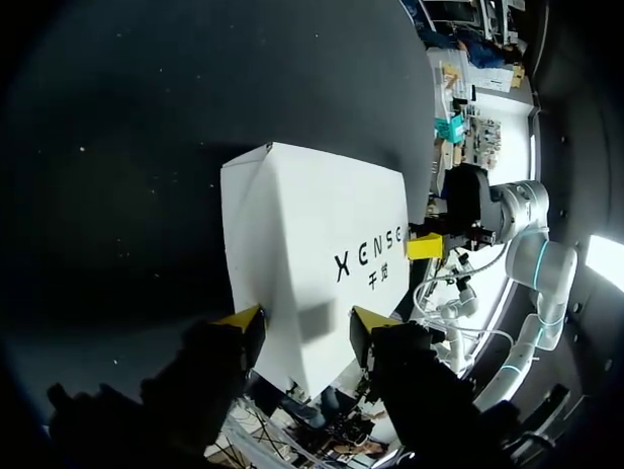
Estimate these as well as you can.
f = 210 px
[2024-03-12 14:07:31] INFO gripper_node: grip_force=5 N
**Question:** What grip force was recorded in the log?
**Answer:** The log recorded a grip force of 5 N.

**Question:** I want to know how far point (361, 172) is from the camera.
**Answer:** 13.7 cm

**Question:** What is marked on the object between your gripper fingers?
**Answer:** Black lettering and a logo

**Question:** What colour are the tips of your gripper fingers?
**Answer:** Yellow

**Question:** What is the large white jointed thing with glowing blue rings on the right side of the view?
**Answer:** It is a robot arm.

